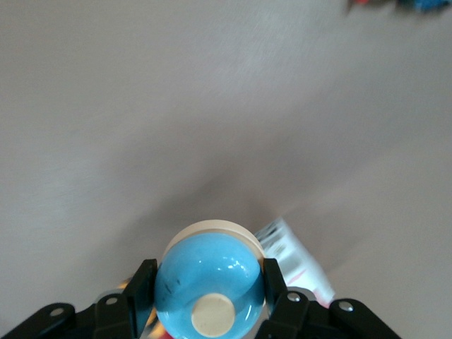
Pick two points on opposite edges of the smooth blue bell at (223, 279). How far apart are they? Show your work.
Actual size ~ 5.3 cm
Endpoints: (155, 279), (263, 279)
Size in the image = 263 - 155 = 108 px
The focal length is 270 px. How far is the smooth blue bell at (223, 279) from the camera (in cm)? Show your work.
Distance = focal length * actual size / size in the image = 270 * 5.3 / 108 = 13.2 cm
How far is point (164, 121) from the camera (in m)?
0.24
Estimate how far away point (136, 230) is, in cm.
27.1
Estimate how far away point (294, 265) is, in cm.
21.5
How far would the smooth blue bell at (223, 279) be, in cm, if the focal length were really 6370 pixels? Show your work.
Distance = focal length * actual size / size in the image = 6370 * 5.3 / 108 = 312.6 cm
